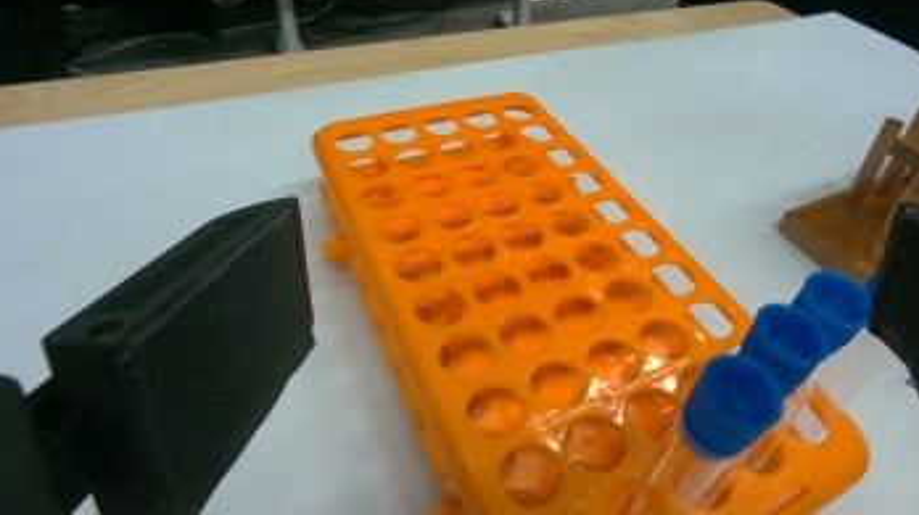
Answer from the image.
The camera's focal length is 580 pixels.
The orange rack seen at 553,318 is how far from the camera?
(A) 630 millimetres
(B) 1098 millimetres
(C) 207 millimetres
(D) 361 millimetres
C
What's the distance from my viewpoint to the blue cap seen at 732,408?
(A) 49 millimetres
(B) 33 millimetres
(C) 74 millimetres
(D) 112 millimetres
D
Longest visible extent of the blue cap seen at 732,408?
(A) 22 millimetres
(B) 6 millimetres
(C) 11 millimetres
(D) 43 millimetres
A
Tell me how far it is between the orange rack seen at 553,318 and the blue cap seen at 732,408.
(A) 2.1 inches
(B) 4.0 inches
B
